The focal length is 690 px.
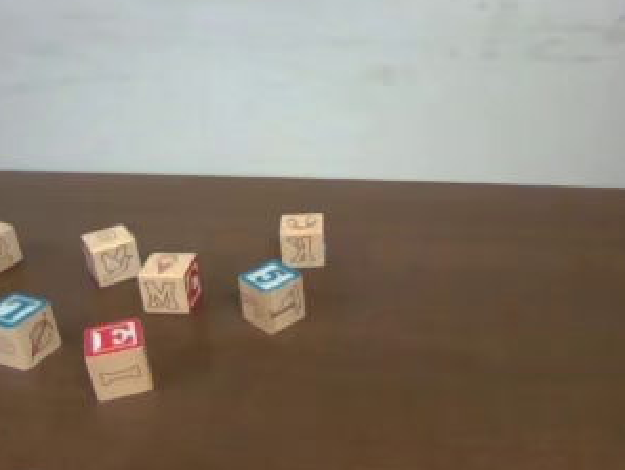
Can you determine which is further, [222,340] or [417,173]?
[417,173]

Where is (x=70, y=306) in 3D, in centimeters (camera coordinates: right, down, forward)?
(-16.1, 4.8, 47.3)

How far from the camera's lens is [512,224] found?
0.537 m

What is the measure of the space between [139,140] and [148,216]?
106mm

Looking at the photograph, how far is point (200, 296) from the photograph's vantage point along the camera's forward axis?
47.2cm

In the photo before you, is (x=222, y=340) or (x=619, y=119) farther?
(x=619, y=119)

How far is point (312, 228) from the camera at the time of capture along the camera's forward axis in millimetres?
488

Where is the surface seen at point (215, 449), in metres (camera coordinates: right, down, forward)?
(-0.047, 0.107, 0.341)

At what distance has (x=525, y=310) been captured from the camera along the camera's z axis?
0.430m

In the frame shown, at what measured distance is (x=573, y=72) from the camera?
553 millimetres

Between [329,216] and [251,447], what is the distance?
0.265 meters

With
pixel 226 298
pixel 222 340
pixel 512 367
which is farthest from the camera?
pixel 226 298

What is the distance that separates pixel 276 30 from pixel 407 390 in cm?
35.0

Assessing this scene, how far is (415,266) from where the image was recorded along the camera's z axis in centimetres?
48.9

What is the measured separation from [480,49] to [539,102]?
68mm

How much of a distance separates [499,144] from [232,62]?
0.804 feet

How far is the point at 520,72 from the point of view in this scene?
22.13 inches

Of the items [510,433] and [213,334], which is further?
[213,334]

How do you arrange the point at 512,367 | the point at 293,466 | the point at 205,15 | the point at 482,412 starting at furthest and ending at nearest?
the point at 205,15 → the point at 512,367 → the point at 482,412 → the point at 293,466

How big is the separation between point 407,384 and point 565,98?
1.044ft

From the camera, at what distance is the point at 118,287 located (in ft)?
1.612

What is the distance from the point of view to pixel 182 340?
428 mm

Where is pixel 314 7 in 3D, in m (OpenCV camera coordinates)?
(0.003, -0.188, 0.575)
